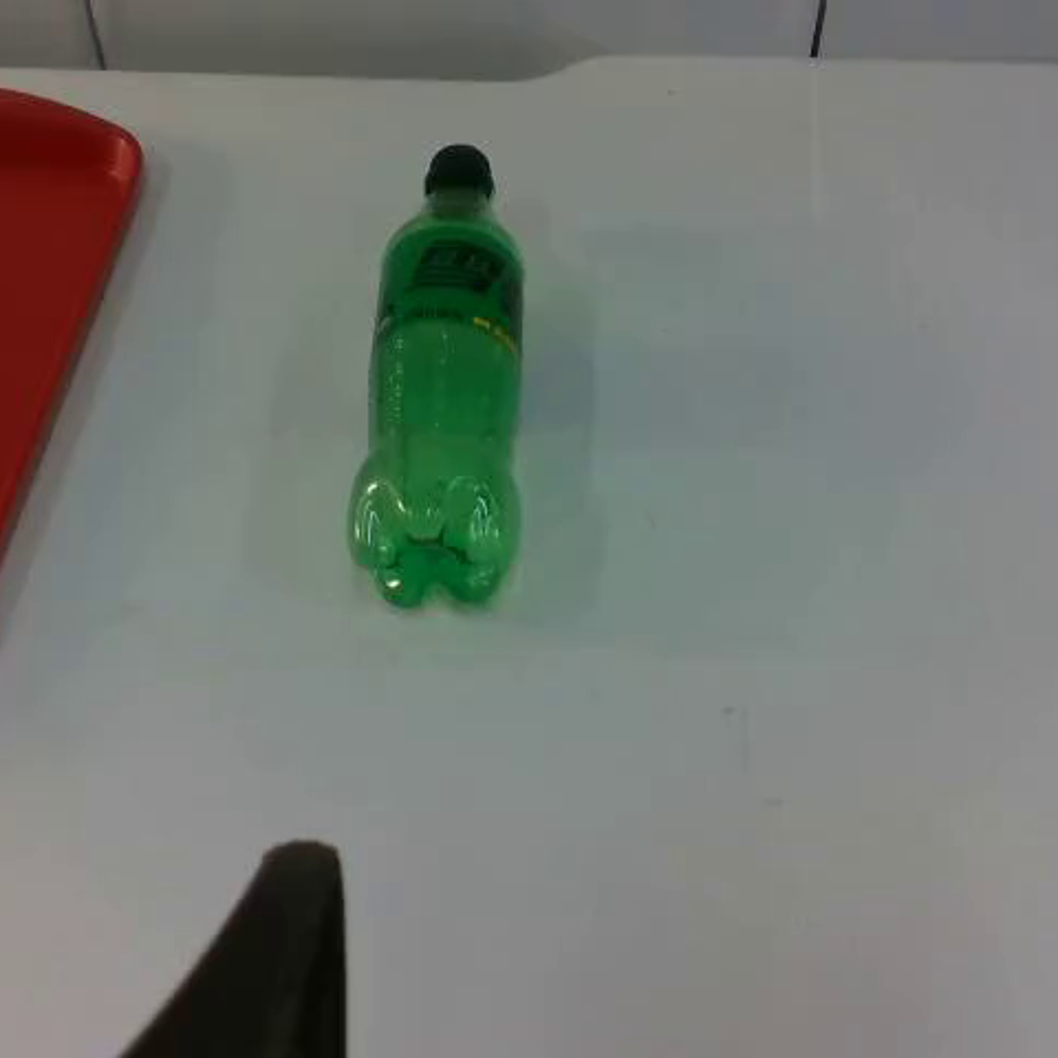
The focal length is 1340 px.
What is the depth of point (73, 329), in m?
0.59
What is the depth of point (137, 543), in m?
0.52
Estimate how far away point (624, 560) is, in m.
0.50
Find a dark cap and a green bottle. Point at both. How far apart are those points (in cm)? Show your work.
Dark cap: at (459, 166), depth ≈ 59.2 cm
Green bottle: at (435, 508), depth ≈ 45.5 cm
Difference across the image ≈ 15.7 cm
Depth difference = 59.2 − 45.5 = 13.7 cm
Straight-line distance = √(difference across the image² + depth difference²) = √(15.7² + 13.7²) = 20.8 cm
